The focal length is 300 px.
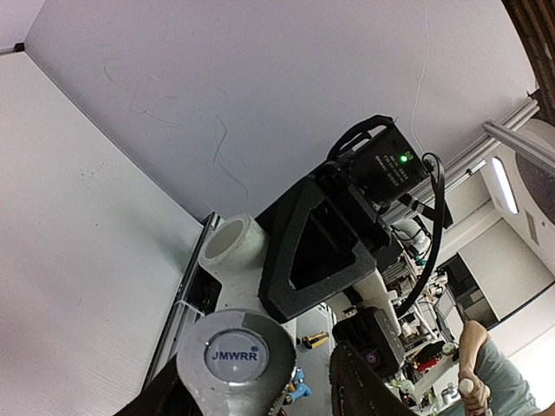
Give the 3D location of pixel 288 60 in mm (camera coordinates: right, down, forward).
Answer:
(39, -303, 578)

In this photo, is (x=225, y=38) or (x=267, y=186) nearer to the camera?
(x=225, y=38)

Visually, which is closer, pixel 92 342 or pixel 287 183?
pixel 92 342

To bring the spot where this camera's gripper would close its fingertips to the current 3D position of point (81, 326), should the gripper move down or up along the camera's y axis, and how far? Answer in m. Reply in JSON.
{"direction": "down", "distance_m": 0.132}

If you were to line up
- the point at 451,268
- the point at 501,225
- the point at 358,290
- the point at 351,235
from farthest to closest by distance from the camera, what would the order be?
the point at 451,268
the point at 501,225
the point at 358,290
the point at 351,235

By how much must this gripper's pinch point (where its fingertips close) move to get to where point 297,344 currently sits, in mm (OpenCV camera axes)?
(74, 323, 627)

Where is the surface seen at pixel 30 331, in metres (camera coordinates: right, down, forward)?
(-0.324, 0.174, 0.282)

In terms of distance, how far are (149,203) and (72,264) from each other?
26.5cm

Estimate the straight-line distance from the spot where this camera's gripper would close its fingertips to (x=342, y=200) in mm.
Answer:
105

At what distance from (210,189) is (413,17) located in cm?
63.6

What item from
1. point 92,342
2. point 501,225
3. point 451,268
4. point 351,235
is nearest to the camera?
point 351,235

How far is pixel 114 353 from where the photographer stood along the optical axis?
368 millimetres

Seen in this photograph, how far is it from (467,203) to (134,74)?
19.256ft

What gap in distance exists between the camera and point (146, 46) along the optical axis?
22.37 inches

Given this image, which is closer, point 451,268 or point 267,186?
point 267,186

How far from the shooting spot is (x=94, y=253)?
0.450m

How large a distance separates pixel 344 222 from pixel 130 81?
653 mm

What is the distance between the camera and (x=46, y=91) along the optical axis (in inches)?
21.07

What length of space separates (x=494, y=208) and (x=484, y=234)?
56.1 centimetres

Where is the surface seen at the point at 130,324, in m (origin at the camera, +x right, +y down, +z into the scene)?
(-0.231, 0.202, 0.425)

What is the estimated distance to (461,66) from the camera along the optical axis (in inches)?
21.17

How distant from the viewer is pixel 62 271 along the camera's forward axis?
37.7cm

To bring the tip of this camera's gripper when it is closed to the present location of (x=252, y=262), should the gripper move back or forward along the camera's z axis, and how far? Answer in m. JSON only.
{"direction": "forward", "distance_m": 0.037}

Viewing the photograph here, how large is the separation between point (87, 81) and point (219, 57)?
34.9cm

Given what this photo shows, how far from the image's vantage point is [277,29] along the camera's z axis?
0.545 metres

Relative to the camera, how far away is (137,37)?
557 mm

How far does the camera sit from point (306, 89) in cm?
60.8
